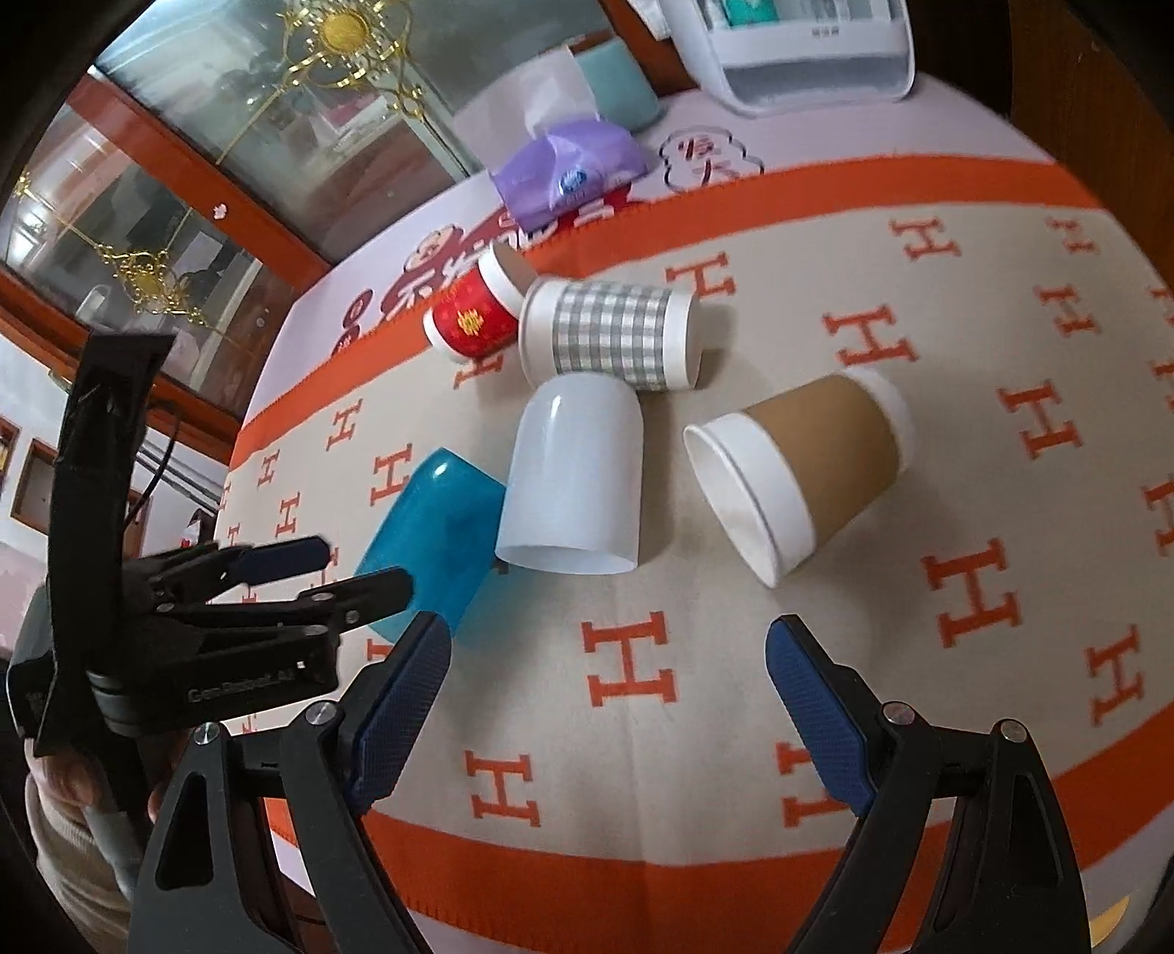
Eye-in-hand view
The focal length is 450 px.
Q1. If the red cup located at x=470, y=323 were turned to face toward the brown paper cup located at x=789, y=468, which way would it face in the image, right or left?
a) right
b) left
A1. a

Q2. Moving straight from the camera at a steady speed, which of the brown paper cup located at x=789, y=468 or the red cup located at x=470, y=323 would be reached later?
a) the red cup
b) the brown paper cup
A2. a

Q3. Does `assert z(the brown paper cup located at x=789, y=468) <= z(the red cup located at x=470, y=323)` pass, with z the distance along the camera's optical axis?
a) no
b) yes
A3. b

Q4. In a re-render with exponential distance fog, which would show weaker contrast, the purple tissue pack or the white cup located at x=572, y=488?
a) the white cup
b) the purple tissue pack
A4. b

Q5. Suppose the brown paper cup located at x=789, y=468 gets towed away from the purple tissue pack. Which side of the brown paper cup located at x=789, y=468 is at the front, left or right?
a) left
b) right
A5. b

